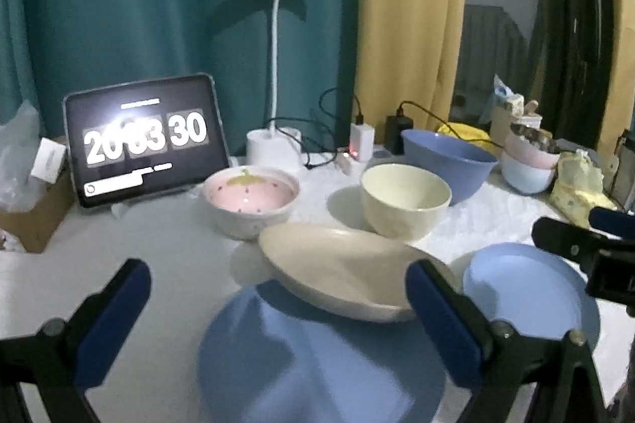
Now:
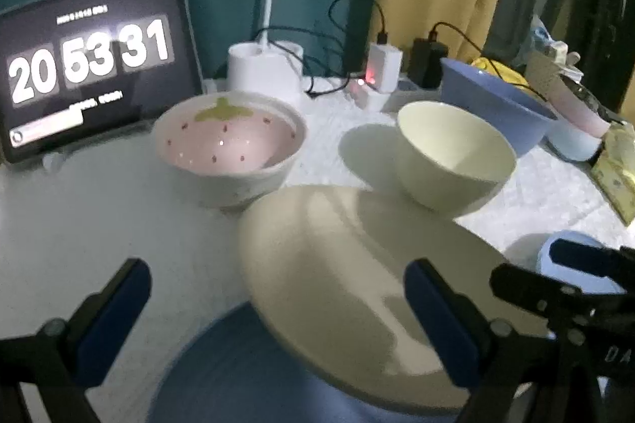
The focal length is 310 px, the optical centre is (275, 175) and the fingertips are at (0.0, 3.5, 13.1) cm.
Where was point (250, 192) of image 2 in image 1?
[265, 225]
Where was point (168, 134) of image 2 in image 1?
[210, 192]
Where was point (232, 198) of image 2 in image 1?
[253, 230]
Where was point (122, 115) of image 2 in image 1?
[171, 180]
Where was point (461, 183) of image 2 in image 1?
[406, 218]
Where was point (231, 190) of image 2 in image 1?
[253, 224]
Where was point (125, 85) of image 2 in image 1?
[174, 159]
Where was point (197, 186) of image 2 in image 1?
[232, 222]
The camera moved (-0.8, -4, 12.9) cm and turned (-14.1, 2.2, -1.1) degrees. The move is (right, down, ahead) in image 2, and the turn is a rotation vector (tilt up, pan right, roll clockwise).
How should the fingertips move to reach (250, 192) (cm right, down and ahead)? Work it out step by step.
Match in image 1: (265, 225)
Lens distortion: small
Corrected for the turn = (265, 225) rotated by (14.1, -2.2, 1.1) degrees = (253, 148)
Shift in y = 148 - 192 = -44 px
Pixels from centre = 148 - 175 = -27 px
Depth = (focal length × move down - pixels from centre × move ahead) / shift = (310 × (-4) - (-27) × 12.9) / (-44) = (-1240 - (-348.3)) / (-44) = -891.7 / (-44) = 20.3 cm
Right of the camera = (x - centre x) × depth / focal length = (250 - 275) × 20.3 / 310 = -1.6 cm
Down from the camera = (y - centre y) × depth / focal length = (192 - 175) × 20.3 / 310 = 1.1 cm
From the fingertips = (right, down, depth) - fingertips = (-1.6, 1.1, 20.3) - (0.0, 3.5, 13.1) = (-1.6, -2.4, 7.2) cm
Between the fingers? no
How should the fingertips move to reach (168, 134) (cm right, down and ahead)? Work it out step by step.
Match in image 1: (210, 192)
Lens distortion: too large to triangulate
Depth ≈ 24.1 cm
Right of the camera ≈ -8.7 cm
Down from the camera ≈ -3.3 cm
From the fingertips = (right, down, depth) - fingertips = (-8.7, -3.3, 24.1) - (0.0, 3.5, 13.1) = (-8.7, -6.8, 11.0) cm
Between the fingers? no
